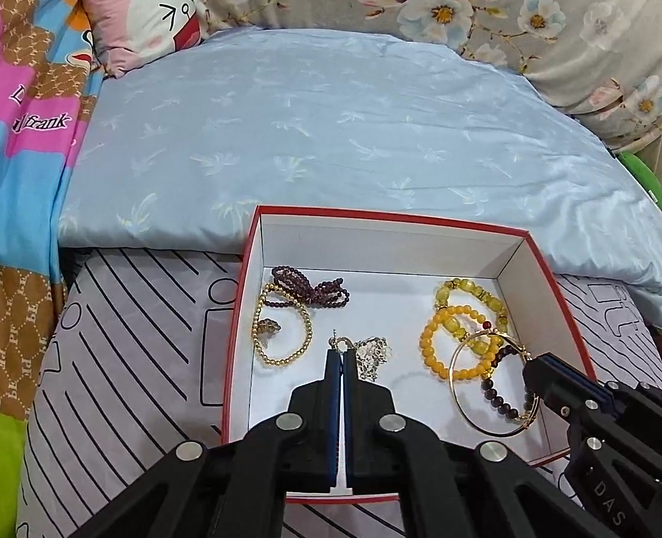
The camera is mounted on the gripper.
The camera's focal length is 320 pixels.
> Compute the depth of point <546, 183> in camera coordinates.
38 centimetres
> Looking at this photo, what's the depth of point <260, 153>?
31 centimetres
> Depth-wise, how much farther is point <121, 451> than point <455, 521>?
11 centimetres
